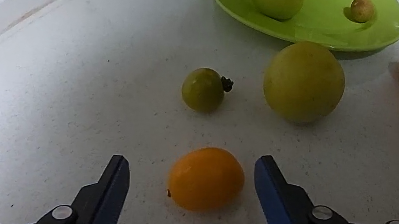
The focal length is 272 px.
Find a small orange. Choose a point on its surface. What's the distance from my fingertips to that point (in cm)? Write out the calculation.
Where the fingertips would meet: pixel (191, 162), depth ≈ 13.1 cm
Small orange: pixel (205, 178), depth ≈ 12.3 cm
Forward = object depth − fingertip depth = 12.3 − 13.1 = -0.8 cm
Right of the fingertips ≈ 0.7 cm
Down from the fingertips ≈ 0.6 cm
Distance = √(forward² + right² + down²) = √((-0.8)² + 0.7² + 0.6²) = 1.2 cm
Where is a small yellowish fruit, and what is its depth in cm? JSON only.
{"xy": [362, 8], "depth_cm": 22.1}
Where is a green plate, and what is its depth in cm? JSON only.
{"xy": [326, 30], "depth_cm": 22.9}
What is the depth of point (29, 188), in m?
0.15
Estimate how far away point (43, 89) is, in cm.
22.1
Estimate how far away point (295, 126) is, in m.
0.17
